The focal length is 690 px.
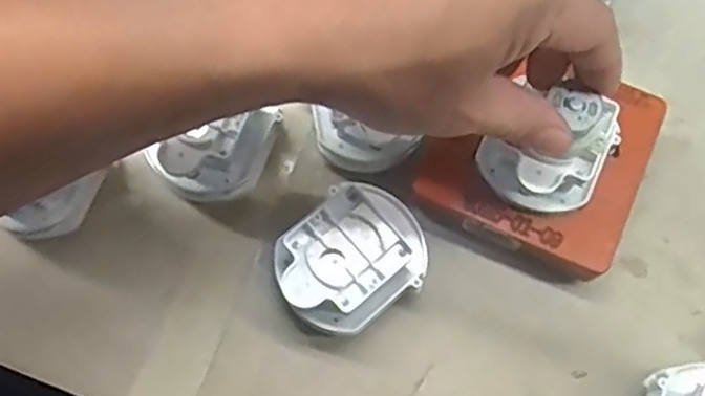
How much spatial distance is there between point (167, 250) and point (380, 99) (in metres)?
0.170

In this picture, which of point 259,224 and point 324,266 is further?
point 259,224

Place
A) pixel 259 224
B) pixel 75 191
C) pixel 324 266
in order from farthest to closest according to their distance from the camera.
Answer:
1. pixel 259 224
2. pixel 75 191
3. pixel 324 266

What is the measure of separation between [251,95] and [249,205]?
0.136 m

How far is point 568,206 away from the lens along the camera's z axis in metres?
0.329

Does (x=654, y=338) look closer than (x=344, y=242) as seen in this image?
No

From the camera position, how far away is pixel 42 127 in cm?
22.4

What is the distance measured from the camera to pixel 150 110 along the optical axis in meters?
0.226

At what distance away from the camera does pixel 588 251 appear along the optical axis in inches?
12.88

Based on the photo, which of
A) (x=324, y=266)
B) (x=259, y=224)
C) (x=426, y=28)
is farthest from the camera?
(x=259, y=224)

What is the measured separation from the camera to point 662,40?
392 millimetres

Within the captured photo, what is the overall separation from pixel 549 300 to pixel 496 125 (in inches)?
4.68

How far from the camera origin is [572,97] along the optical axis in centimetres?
29.1

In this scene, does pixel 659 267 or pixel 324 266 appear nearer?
pixel 324 266

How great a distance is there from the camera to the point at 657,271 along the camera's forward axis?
0.352 m

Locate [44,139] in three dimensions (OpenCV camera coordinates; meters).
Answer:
(-0.101, -0.019, 0.228)

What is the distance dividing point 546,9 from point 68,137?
16.4 cm

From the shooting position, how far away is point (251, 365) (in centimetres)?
34.0

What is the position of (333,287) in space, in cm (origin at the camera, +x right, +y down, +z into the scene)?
(-0.8, 3.9, 30.0)

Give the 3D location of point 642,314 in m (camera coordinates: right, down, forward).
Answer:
(0.145, 0.058, 0.347)

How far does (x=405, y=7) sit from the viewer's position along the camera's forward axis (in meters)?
0.221

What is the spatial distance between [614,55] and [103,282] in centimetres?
26.2

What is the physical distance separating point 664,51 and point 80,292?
0.341 metres
